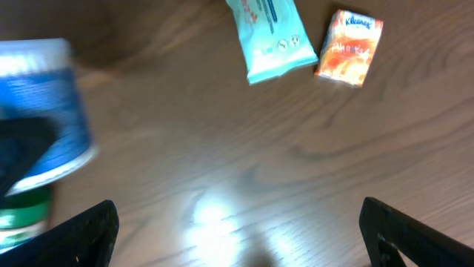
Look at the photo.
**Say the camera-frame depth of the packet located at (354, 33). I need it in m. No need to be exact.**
0.27 metres

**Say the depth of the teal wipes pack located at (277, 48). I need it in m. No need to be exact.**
0.27 metres

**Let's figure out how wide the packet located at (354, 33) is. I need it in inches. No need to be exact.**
2 inches

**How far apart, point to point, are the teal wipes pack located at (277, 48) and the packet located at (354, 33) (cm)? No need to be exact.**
9 centimetres

